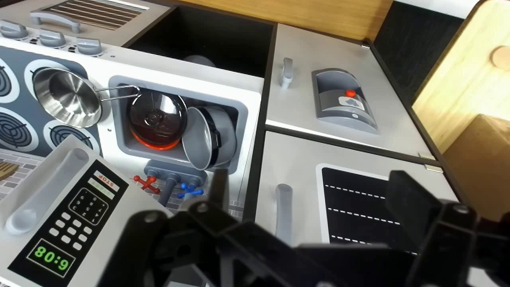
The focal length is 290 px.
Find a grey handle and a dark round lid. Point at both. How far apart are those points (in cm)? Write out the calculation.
Grey handle: pixel (38, 14), depth ≈ 60.1 cm
Dark round lid: pixel (158, 112), depth ≈ 56.6 cm
Gap across the image ≈ 33.0 cm
Depth gap = 60.1 - 56.6 = 3.5 cm
Straight-line distance = √(gap across the image² + depth gap²) = √(33.0² + 3.5²) = 33.2 cm
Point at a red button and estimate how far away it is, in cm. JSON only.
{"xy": [349, 93], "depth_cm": 52.1}
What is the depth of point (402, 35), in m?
1.317
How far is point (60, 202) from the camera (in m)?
0.284
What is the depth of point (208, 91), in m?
0.512
